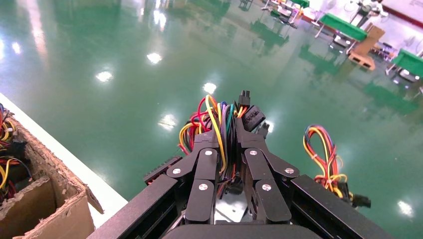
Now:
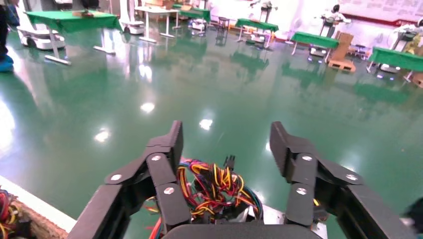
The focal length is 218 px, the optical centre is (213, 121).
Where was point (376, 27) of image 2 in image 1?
[410, 28]
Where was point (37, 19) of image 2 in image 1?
out of view
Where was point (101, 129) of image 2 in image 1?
[104, 68]
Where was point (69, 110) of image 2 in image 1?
[74, 40]
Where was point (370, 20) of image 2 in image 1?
[408, 19]
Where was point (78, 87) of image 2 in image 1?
[86, 18]
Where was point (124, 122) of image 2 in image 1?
[129, 67]
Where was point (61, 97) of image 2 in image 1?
[68, 24]
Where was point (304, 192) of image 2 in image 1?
on the gripper
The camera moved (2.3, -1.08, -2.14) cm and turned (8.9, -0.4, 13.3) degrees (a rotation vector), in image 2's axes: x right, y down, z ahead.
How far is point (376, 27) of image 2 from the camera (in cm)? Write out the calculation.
Same point in image 1: (410, 28)
Lens distortion: small
With the camera's turn undone = (410, 28) rotated by (-8.9, 0.4, -13.3) degrees = (378, 26)
Disparity in x = 378 - 376 = 2 px, too small to triangulate
Depth by eye ≈ 393.8 cm
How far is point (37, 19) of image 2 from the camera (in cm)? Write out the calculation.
Same point in image 1: out of view, so can't triangulate
Depth by eye ≈ 204.9 cm
